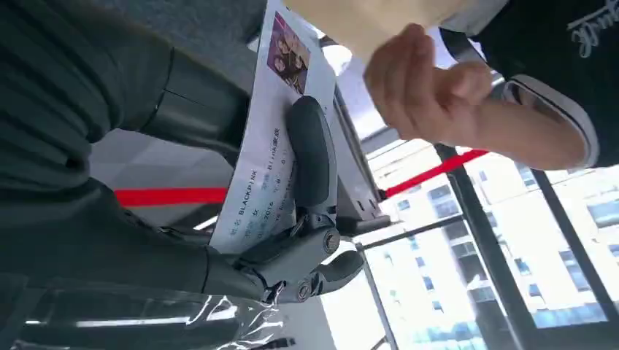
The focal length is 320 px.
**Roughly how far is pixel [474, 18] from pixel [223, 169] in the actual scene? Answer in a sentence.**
In the real scene, pixel [474, 18] and pixel [223, 169] are separated by 94.7 inches, point to point.

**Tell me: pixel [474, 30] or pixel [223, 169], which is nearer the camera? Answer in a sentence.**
Depth-wise, of pixel [474, 30] and pixel [223, 169], the nearer is pixel [474, 30].

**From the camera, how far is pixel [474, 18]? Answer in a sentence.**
The camera is separated from pixel [474, 18] by 29.5 inches.

